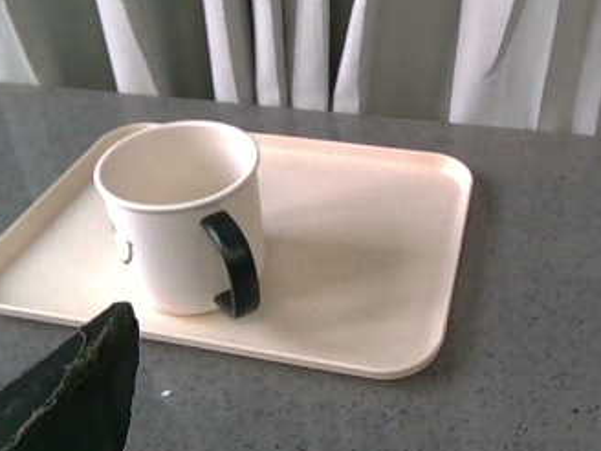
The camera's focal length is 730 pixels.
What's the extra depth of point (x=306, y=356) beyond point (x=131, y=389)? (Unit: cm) 33 cm
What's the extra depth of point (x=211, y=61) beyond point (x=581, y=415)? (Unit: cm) 30 cm
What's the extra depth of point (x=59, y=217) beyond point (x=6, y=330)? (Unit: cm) 9 cm
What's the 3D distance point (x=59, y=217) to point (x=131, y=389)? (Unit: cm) 48 cm
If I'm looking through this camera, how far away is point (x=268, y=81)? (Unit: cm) 67 cm
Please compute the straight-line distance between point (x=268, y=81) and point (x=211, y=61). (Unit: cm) 6 cm
